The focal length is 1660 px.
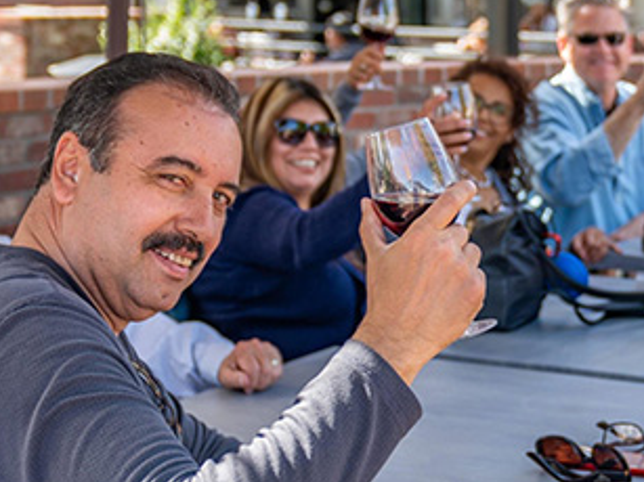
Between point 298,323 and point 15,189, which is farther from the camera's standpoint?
point 15,189

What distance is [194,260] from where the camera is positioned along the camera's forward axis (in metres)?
1.70

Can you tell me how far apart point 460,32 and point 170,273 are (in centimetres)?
1291

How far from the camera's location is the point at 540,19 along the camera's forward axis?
43.2 feet

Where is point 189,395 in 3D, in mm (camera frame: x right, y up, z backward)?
(-234, -276, -3015)

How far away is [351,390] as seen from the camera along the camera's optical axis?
1405 mm

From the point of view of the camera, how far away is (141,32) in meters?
4.58

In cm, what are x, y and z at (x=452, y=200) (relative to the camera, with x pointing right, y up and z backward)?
(12, 4, -152)

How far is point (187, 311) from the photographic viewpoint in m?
3.54

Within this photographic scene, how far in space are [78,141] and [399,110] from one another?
449 centimetres

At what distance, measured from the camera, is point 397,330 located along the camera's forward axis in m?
1.44

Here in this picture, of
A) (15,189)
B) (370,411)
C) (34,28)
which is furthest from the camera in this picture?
(34,28)

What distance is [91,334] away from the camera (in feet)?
5.04

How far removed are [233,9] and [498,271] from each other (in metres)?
16.5

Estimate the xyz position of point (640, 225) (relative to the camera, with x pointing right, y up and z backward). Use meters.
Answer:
(0.96, 0.05, -4.93)

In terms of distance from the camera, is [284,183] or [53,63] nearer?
[284,183]

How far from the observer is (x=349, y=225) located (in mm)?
3287

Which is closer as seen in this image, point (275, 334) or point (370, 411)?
point (370, 411)

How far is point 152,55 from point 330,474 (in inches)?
23.3

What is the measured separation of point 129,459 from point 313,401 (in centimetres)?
16

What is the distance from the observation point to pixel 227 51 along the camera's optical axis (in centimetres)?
1193

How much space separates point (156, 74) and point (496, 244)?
1735mm

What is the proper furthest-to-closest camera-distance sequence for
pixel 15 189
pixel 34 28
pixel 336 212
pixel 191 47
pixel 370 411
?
pixel 34 28 → pixel 191 47 → pixel 15 189 → pixel 336 212 → pixel 370 411
